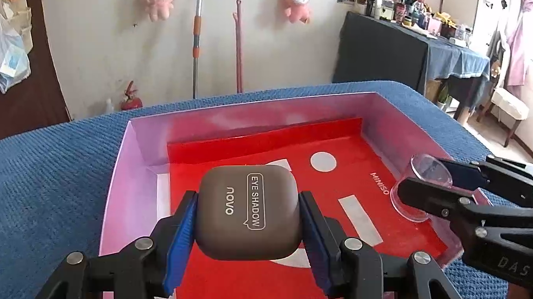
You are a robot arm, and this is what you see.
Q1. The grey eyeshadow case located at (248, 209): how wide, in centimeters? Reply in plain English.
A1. The width of the grey eyeshadow case located at (248, 209) is 4.5cm.

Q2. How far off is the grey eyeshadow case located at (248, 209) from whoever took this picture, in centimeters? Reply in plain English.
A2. In this image, the depth of the grey eyeshadow case located at (248, 209) is roughly 10.3cm.

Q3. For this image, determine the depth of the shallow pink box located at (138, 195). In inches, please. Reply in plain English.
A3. Measured from the camera, the shallow pink box located at (138, 195) is 8.8in away.

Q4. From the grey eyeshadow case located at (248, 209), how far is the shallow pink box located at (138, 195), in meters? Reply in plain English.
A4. The shallow pink box located at (138, 195) lies at a distance from the grey eyeshadow case located at (248, 209) of about 0.164m.

